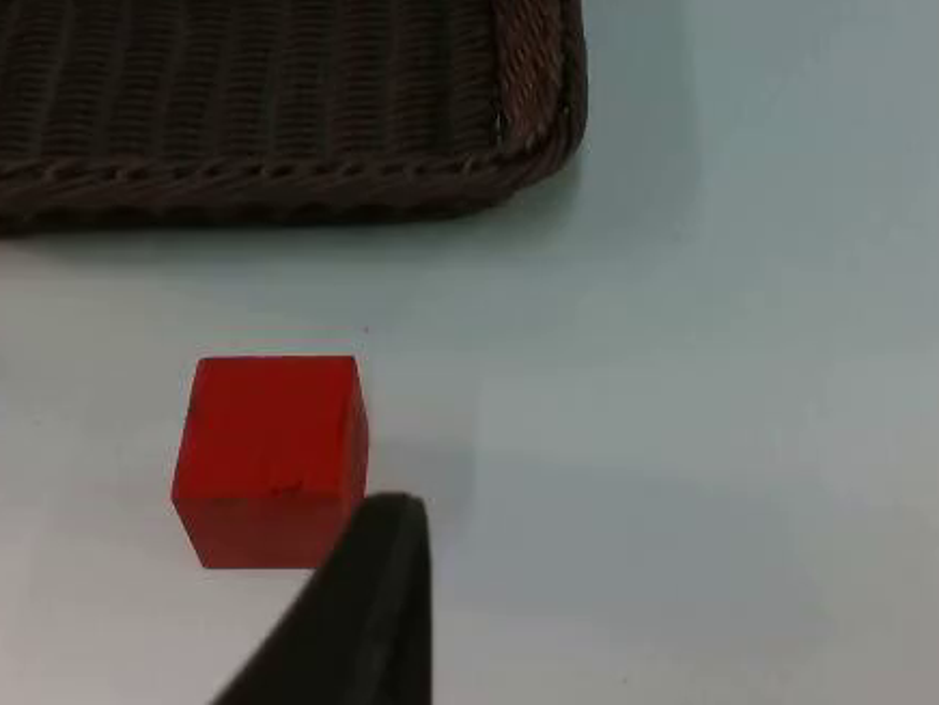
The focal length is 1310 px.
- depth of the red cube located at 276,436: 38.7 cm
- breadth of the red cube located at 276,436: 5.7 cm
